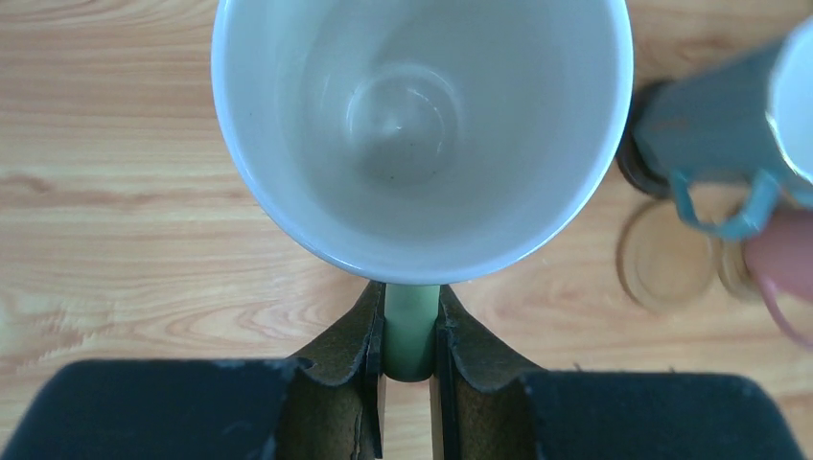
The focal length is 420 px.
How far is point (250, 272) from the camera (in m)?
0.269
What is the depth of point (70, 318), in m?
0.251
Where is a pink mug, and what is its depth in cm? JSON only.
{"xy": [778, 254], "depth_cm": 32.6}
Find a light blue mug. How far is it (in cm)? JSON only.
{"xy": [724, 126], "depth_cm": 22.3}
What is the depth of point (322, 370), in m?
0.068
